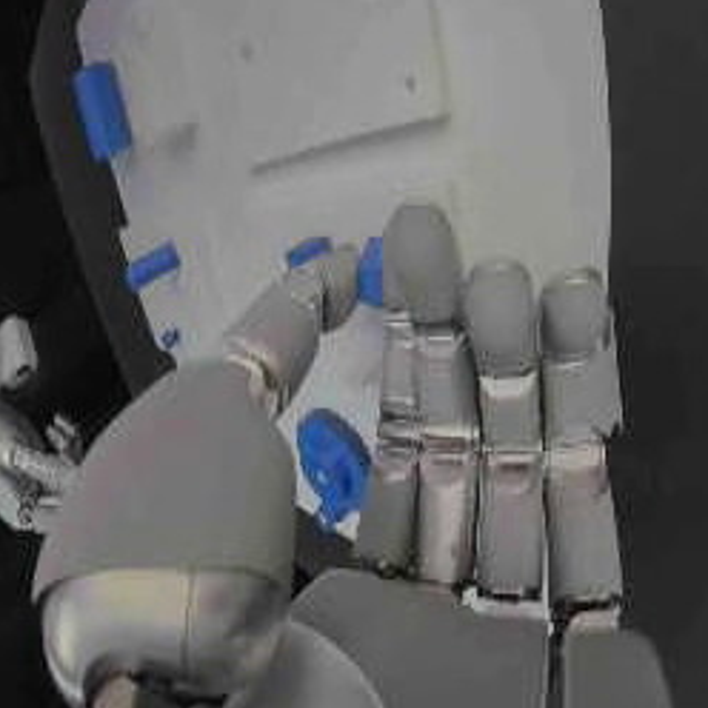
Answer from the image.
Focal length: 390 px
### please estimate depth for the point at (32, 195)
~78.7 cm

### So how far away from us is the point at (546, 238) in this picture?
~11.6 cm

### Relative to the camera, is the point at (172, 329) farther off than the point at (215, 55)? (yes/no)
yes

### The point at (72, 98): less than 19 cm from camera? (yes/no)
no

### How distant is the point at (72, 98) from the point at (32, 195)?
~68.1 cm

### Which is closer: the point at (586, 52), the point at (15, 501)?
the point at (586, 52)

